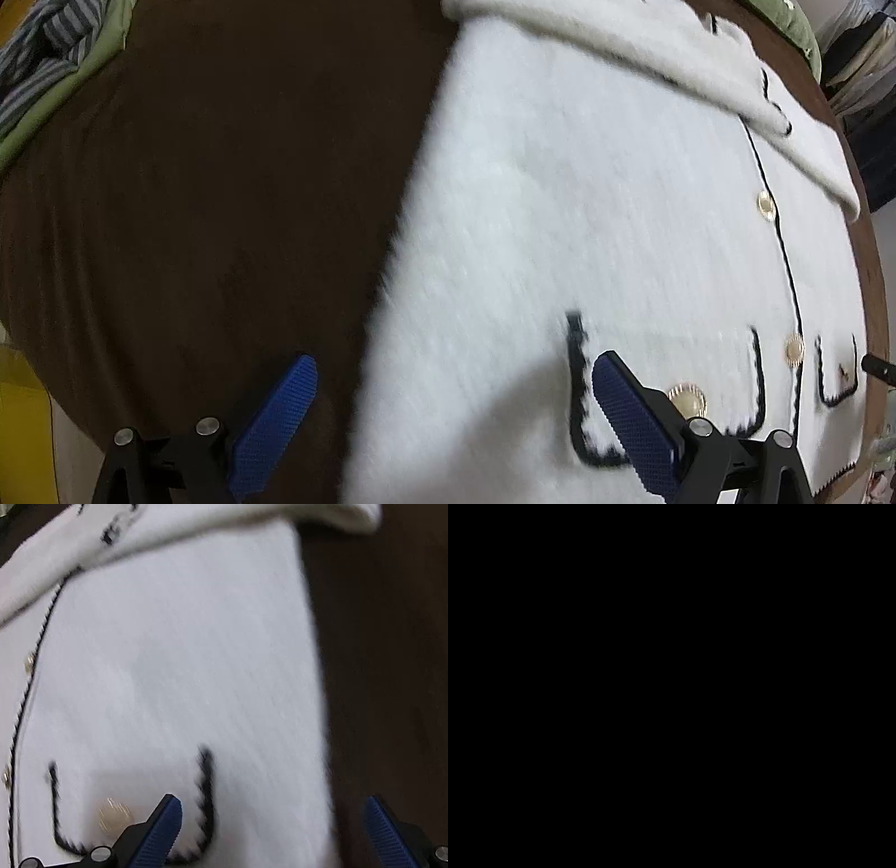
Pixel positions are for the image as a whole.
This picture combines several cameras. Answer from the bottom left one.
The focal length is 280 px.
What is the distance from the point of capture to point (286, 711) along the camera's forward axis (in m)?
0.13

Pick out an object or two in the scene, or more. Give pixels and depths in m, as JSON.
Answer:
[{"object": "cardigan", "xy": [182, 657], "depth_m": 0.163}]

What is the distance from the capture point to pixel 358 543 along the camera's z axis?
0.561 ft

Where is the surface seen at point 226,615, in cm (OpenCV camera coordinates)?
(0.0, -4.3, 16.5)

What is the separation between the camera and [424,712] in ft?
0.39

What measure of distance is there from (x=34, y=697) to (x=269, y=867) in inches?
8.80

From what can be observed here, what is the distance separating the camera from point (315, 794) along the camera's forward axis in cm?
11.4

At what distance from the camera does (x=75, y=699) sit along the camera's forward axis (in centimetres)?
18.2

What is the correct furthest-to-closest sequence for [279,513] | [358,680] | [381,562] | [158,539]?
1. [158,539]
2. [279,513]
3. [381,562]
4. [358,680]

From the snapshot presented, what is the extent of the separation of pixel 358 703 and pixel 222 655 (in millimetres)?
78

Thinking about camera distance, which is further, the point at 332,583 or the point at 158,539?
the point at 158,539

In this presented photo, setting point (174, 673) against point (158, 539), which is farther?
point (158, 539)

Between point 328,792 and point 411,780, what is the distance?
44 mm

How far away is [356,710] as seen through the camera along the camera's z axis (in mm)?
127

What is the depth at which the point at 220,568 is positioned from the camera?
0.604 feet

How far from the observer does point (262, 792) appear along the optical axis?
0.12m

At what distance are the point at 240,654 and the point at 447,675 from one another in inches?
4.75

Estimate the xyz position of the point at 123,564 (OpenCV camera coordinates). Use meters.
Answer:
(-0.096, -0.112, 0.227)
